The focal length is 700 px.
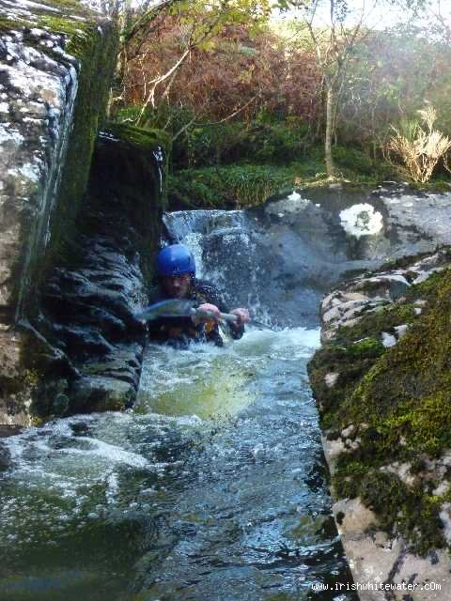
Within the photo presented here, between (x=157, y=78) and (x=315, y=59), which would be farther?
(x=315, y=59)

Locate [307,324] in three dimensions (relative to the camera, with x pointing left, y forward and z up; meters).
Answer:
(-0.97, 8.20, -0.28)

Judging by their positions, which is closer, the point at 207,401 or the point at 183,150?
the point at 207,401

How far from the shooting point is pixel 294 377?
17.5ft

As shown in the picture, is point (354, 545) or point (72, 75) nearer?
point (354, 545)

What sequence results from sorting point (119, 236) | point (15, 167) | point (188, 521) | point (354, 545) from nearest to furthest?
1. point (354, 545)
2. point (188, 521)
3. point (15, 167)
4. point (119, 236)

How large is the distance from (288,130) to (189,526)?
44.4ft

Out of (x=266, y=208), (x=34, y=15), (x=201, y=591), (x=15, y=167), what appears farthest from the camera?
(x=266, y=208)

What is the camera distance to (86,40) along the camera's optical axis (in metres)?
5.03

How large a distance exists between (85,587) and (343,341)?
4.33 feet

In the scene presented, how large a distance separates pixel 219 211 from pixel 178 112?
16.6 ft

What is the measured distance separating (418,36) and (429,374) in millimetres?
16132

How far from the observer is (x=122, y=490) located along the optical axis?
3.15 m

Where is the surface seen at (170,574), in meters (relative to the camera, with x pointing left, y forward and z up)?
(0.19, 2.43, -0.95)

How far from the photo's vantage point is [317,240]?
364 inches

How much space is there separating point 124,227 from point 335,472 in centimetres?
448

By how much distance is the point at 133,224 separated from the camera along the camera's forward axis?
6.37 meters

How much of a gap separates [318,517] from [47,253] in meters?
2.77

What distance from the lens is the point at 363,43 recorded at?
1530cm

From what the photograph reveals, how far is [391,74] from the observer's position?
16.0 meters

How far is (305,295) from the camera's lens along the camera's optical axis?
8.67 metres

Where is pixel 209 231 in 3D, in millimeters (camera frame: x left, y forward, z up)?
(205, 9234, 914)

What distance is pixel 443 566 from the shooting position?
1.59 m
